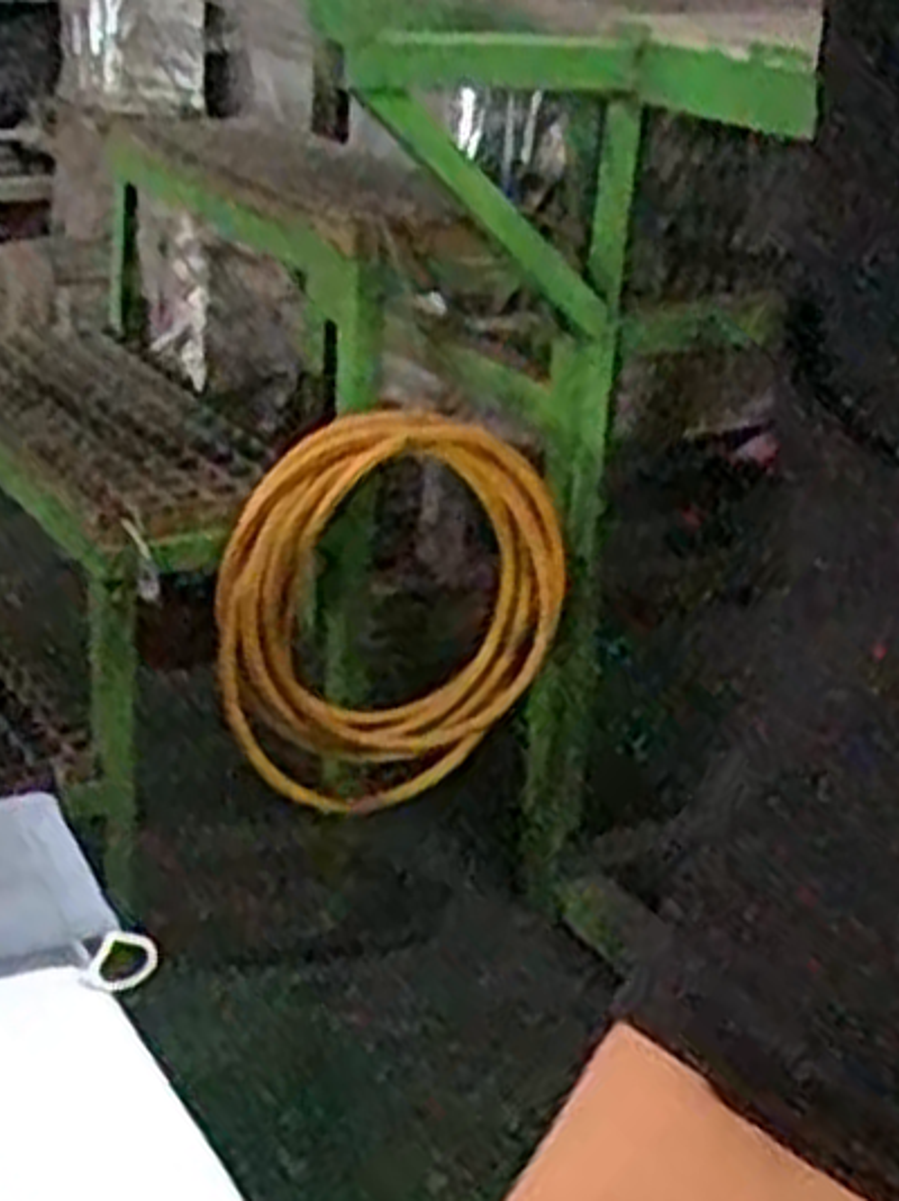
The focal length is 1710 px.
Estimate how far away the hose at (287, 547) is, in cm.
170.3
